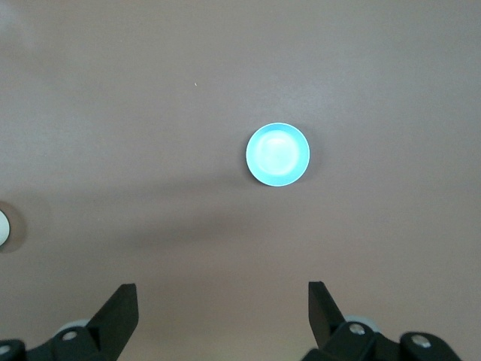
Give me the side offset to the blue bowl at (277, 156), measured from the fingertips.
right: 3.3 in

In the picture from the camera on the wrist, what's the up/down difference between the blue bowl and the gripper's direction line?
up: 2.4 in

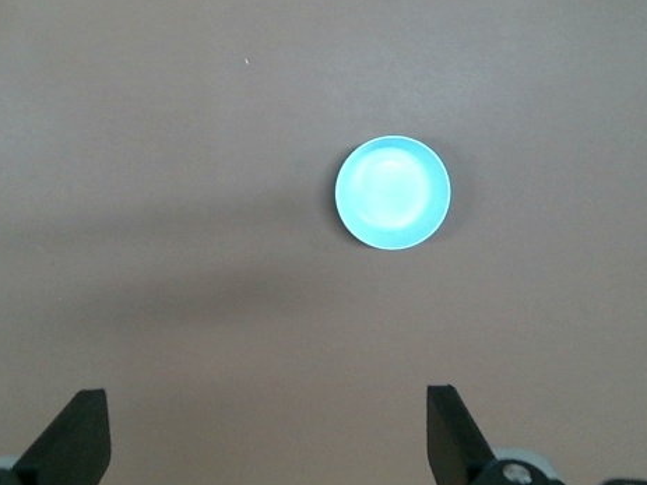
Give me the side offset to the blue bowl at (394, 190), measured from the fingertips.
right: 4.5 in

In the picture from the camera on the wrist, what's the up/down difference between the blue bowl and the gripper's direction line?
up: 0.7 in

